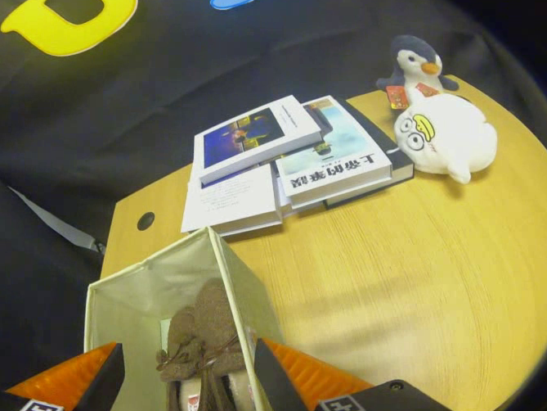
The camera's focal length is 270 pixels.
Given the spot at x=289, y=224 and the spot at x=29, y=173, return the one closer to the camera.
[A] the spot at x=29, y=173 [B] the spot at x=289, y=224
[B]
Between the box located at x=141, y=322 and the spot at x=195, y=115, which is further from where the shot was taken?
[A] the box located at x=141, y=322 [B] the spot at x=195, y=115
[B]
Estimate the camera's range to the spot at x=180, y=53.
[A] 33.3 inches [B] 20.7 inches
[B]
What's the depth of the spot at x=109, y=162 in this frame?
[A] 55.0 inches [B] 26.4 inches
[B]
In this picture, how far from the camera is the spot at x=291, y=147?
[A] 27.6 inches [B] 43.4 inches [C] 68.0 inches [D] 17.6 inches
[D]
